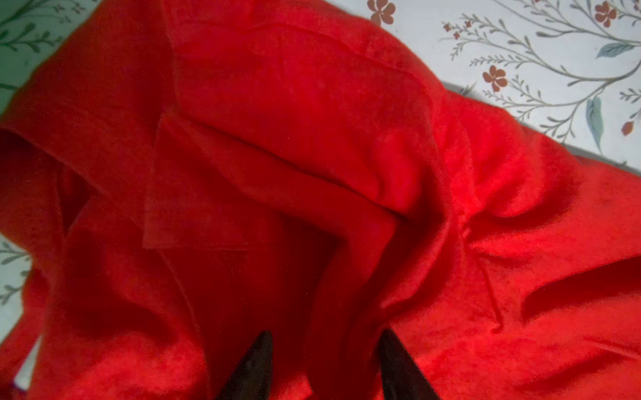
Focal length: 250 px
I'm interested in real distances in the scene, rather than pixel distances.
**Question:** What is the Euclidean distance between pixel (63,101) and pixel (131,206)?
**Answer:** 4.7 centimeters

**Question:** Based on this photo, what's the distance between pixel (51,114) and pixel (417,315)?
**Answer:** 15.9 centimeters

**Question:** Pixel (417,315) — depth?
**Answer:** 9.0 centimeters

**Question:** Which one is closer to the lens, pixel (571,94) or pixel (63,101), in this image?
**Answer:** pixel (63,101)

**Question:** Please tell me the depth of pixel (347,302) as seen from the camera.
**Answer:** 9.6 centimeters

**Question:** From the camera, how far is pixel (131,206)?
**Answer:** 10.0 centimeters

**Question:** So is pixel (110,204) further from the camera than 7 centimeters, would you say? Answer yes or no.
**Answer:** yes

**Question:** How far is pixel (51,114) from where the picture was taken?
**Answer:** 9.9 centimeters

